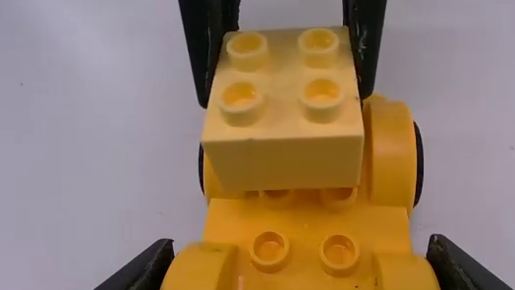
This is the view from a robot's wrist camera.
<question>How far would my fingertips travel in a straight line to get to the pale brick located at x=283, y=158?</question>
<answer>Around 2.8 centimeters to the pale brick located at x=283, y=158.</answer>
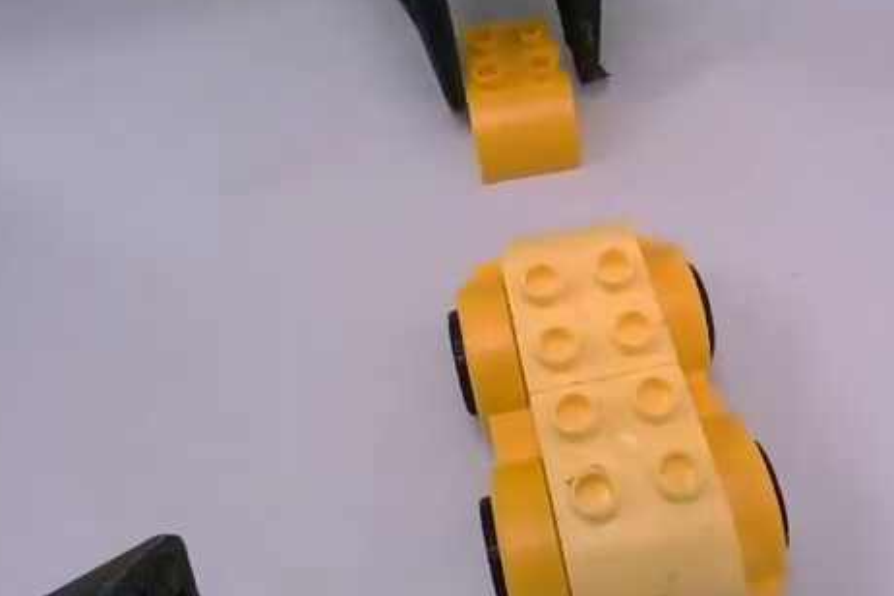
<question>How far would my fingertips travel in a straight line to get to the yellow car located at x=608, y=446?</question>
<answer>Around 5.2 centimeters to the yellow car located at x=608, y=446.</answer>
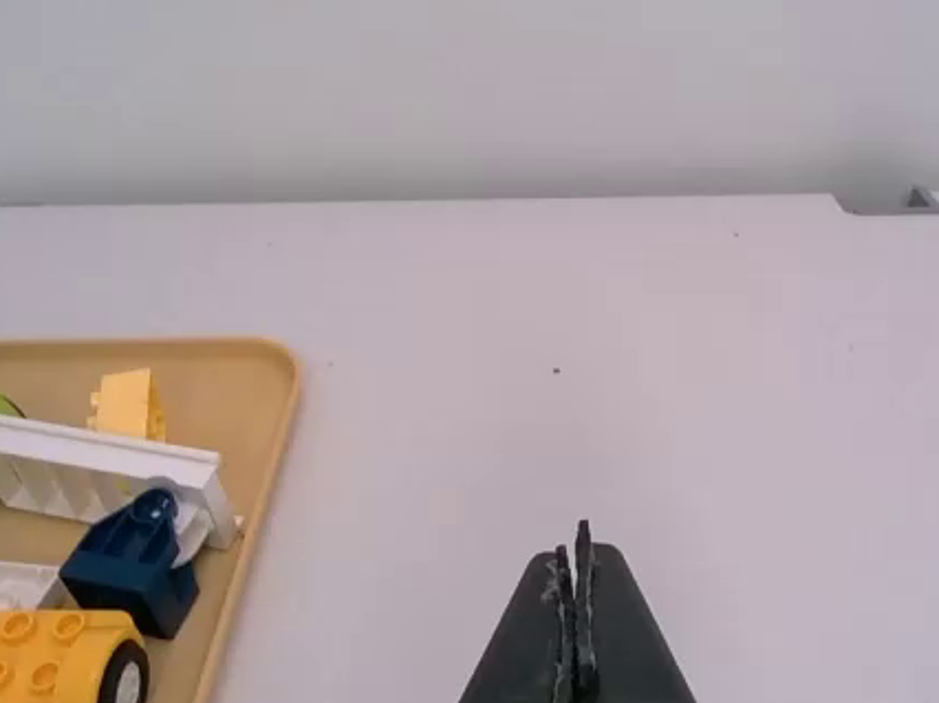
<question>How far would my fingertips travel in a straight line to get to the small yellow block located at x=128, y=404?</question>
<answer>Around 31.0 centimeters to the small yellow block located at x=128, y=404.</answer>
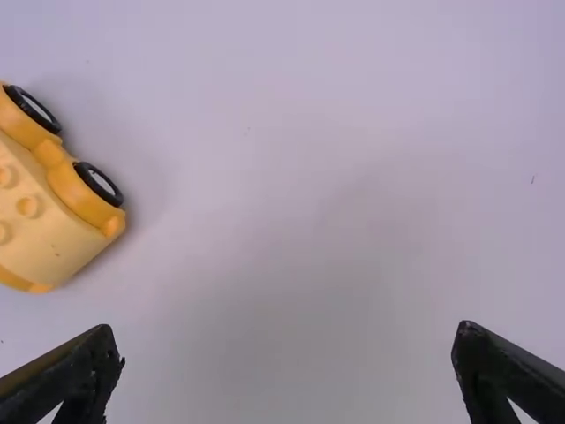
<question>How far would my fingertips travel in a straight line to get to the yellow car located at x=44, y=230?</question>
<answer>Around 10.9 centimeters to the yellow car located at x=44, y=230.</answer>
